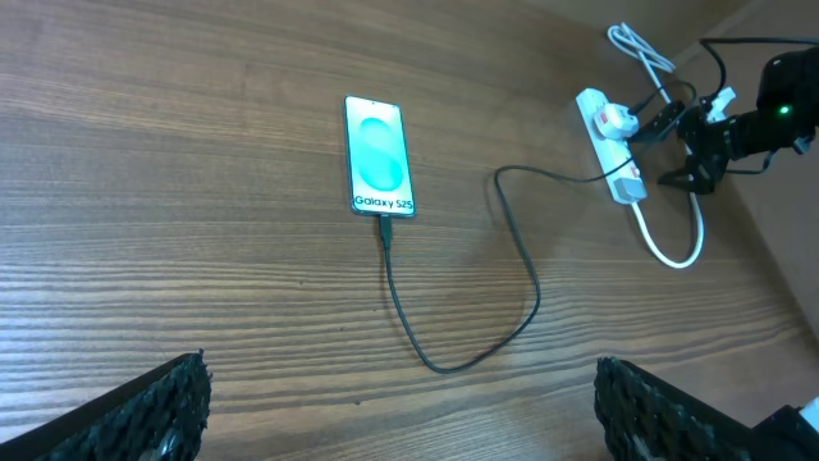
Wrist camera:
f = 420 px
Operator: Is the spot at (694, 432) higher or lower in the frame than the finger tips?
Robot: The spot at (694, 432) is lower in the frame.
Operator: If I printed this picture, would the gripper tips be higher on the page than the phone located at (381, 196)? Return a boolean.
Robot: False.
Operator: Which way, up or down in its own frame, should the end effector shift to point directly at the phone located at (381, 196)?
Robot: To aim directly at the phone located at (381, 196), the end effector must shift, in its own frame, down.
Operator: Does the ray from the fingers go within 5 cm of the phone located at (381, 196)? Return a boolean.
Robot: False
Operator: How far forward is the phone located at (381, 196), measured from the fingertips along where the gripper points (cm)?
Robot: Depth-wise, along the approach, the phone located at (381, 196) lies in front of the fingers by 33.0 cm.
